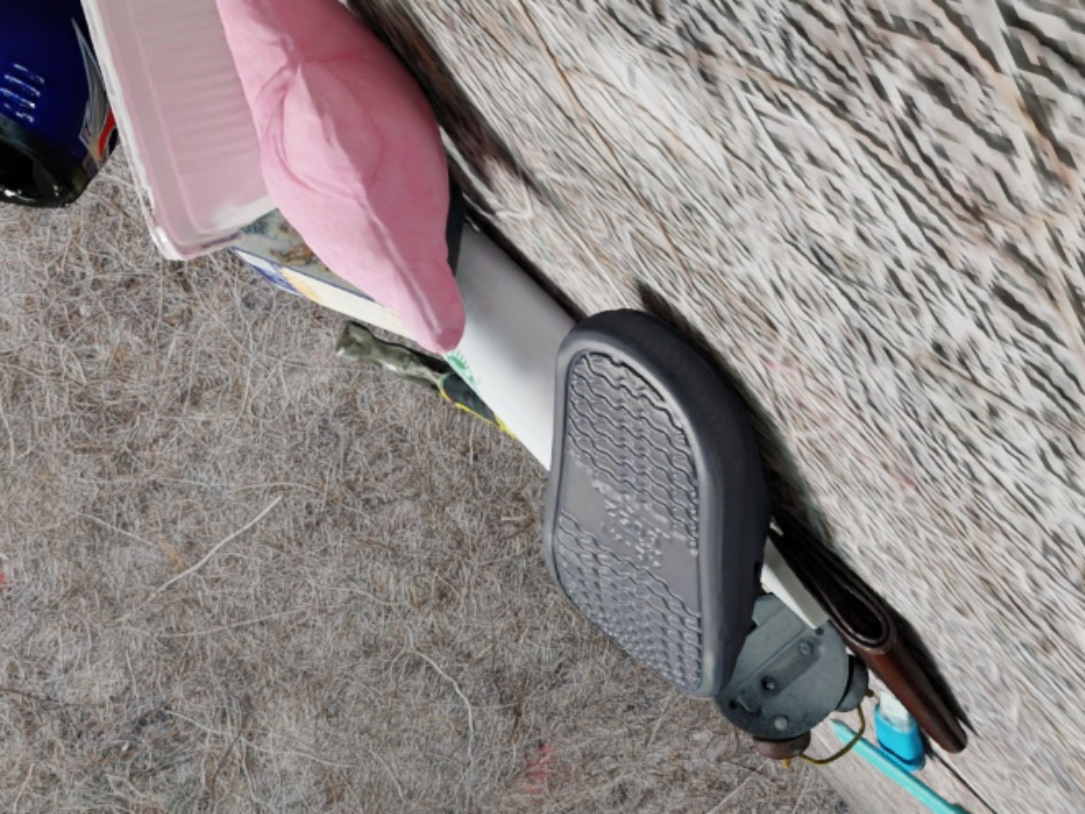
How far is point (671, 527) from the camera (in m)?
0.625
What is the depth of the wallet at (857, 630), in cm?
70.6
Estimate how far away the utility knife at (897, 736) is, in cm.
89.4
